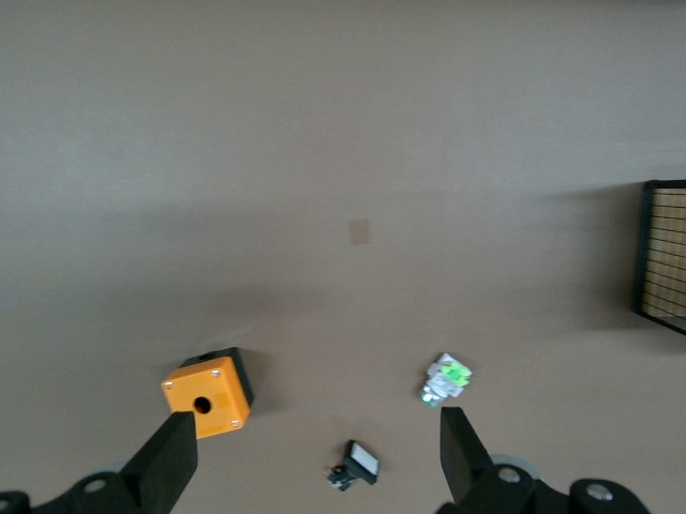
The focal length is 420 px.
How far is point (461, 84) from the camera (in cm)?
45.8
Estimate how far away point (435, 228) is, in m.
0.487
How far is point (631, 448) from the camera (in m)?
0.532
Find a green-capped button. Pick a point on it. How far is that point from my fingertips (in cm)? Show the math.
Where the fingertips would meet: pixel (320, 418), depth ~ 16.4 cm
Green-capped button: pixel (444, 380), depth ~ 49.0 cm
Ahead = object depth - fingertip depth = 49.0 - 16.4 = 32.6 cm
Right of the fingertips ~ 12.6 cm
Down from the fingertips ~ 7.9 cm
Distance = sqrt(ahead**2 + right**2 + down**2) = sqrt(32.6**2 + 12.6**2 + 7.9**2) = 35.8 cm
